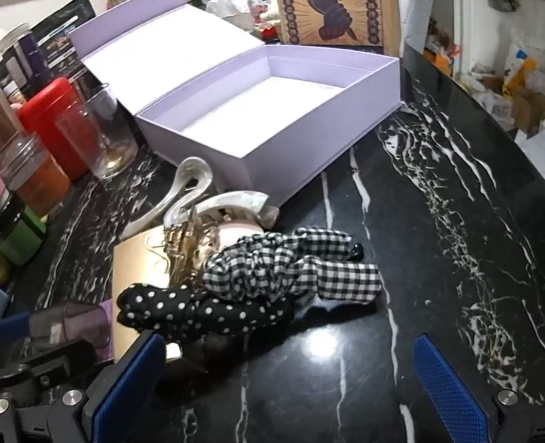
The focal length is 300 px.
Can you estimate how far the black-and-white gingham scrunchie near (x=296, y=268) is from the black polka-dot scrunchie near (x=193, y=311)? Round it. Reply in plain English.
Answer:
The distance from the black polka-dot scrunchie near (x=193, y=311) to the black-and-white gingham scrunchie near (x=296, y=268) is 6 cm.
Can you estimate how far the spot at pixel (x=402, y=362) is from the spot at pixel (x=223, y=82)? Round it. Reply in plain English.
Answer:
The distance from the spot at pixel (x=223, y=82) to the spot at pixel (x=402, y=362) is 39 cm.
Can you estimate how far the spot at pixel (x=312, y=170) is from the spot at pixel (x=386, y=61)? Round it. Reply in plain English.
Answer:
The distance from the spot at pixel (x=386, y=61) to the spot at pixel (x=312, y=170) is 17 cm.
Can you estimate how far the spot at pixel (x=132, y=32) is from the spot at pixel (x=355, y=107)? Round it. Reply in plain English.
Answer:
The distance from the spot at pixel (x=355, y=107) to the spot at pixel (x=132, y=32) is 42 cm.
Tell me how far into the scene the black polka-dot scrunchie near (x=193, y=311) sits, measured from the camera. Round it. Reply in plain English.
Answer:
From the viewpoint of this photo, the black polka-dot scrunchie near (x=193, y=311) is 14 cm away.
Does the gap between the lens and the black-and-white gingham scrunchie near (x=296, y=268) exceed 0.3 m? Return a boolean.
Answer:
False
